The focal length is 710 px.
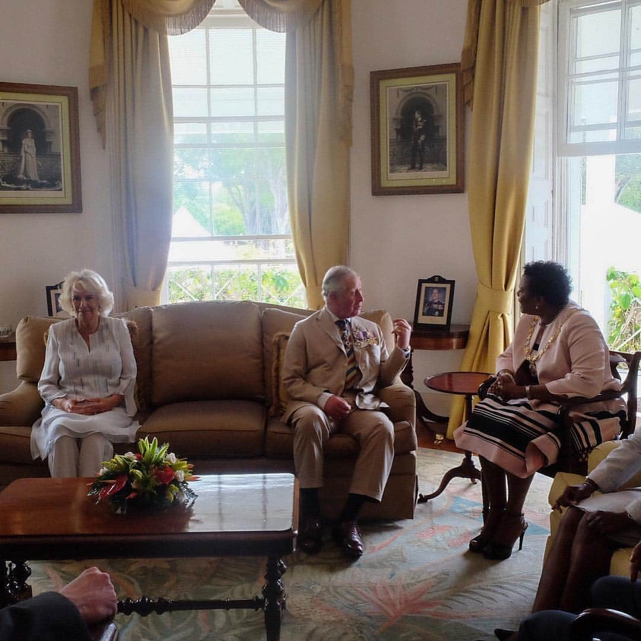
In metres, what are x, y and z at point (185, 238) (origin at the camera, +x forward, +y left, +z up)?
(5.12, 0.98, 0.59)

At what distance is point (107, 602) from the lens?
1536mm

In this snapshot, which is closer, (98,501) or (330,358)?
(98,501)

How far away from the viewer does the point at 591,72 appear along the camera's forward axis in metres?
4.60

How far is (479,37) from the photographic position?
4504 mm

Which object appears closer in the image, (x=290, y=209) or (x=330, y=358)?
(x=330, y=358)

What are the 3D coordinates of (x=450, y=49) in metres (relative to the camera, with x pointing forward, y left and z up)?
(4.72, -0.87, 1.81)

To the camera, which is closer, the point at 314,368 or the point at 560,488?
the point at 560,488

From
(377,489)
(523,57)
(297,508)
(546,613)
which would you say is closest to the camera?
(546,613)

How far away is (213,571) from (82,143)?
10.9ft

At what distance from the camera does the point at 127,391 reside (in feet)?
11.1

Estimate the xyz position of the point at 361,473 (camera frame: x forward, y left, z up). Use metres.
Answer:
(3.02, -0.17, -0.66)

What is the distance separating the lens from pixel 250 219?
16.8 feet

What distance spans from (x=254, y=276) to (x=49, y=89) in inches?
73.9

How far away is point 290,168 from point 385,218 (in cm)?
75

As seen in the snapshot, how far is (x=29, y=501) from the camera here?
2334 millimetres

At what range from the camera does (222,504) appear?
2293 millimetres

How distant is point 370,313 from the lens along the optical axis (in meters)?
3.71

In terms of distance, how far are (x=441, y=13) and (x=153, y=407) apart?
320 centimetres

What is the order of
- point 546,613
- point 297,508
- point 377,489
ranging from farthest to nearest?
point 377,489
point 297,508
point 546,613

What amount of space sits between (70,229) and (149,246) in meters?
0.59

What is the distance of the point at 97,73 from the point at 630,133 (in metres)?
3.51

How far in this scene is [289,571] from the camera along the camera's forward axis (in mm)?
2750
